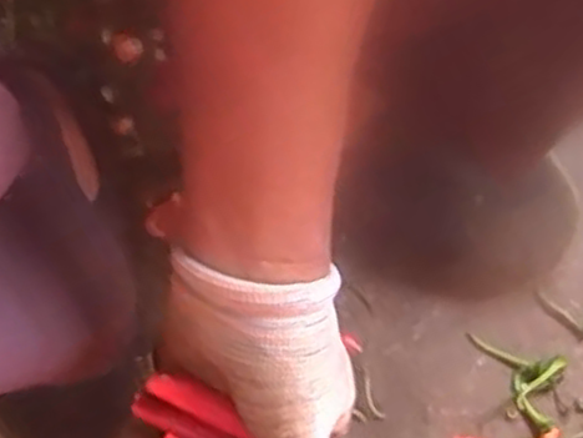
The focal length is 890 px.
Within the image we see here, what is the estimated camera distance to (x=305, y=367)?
0.347 metres

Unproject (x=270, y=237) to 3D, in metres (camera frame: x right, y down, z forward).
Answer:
(-0.007, 0.007, 0.334)

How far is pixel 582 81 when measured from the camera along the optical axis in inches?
16.43

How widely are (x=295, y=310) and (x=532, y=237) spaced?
22.6 cm

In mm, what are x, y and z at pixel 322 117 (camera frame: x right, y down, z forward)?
(11, -34, 311)

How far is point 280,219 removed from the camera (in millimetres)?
330

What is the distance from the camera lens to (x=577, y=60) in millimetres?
415

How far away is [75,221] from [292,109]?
17.2 cm

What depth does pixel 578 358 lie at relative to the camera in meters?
0.531

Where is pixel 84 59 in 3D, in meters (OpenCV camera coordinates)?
(-0.122, -0.094, 0.553)

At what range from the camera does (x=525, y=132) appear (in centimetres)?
45.4

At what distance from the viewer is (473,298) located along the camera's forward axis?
0.535 meters

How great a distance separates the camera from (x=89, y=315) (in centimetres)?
40.5

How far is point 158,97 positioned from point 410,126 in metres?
0.158

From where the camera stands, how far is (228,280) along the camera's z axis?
1.125ft

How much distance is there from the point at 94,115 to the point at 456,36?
22.3 cm

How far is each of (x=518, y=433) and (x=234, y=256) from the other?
26.7cm

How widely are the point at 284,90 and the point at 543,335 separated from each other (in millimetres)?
302
